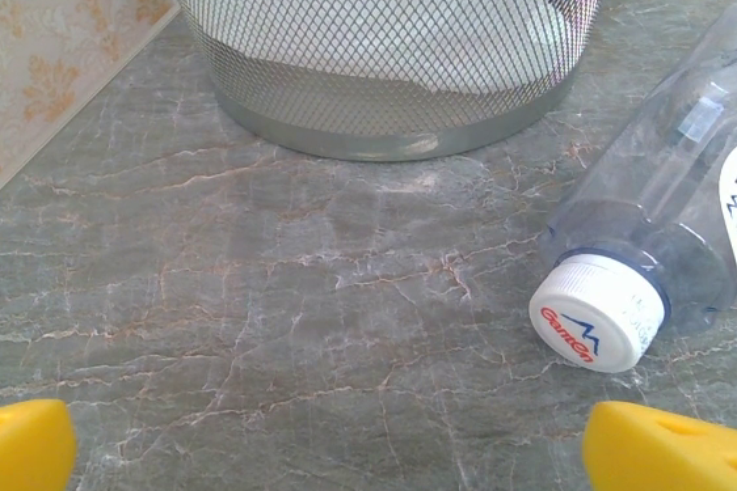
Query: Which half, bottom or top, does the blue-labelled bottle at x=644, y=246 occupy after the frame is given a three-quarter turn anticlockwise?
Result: bottom
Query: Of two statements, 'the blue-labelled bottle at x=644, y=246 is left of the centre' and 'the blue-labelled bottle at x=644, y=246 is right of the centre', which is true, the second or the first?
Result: the second
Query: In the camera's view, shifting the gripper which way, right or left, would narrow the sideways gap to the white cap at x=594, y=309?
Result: right
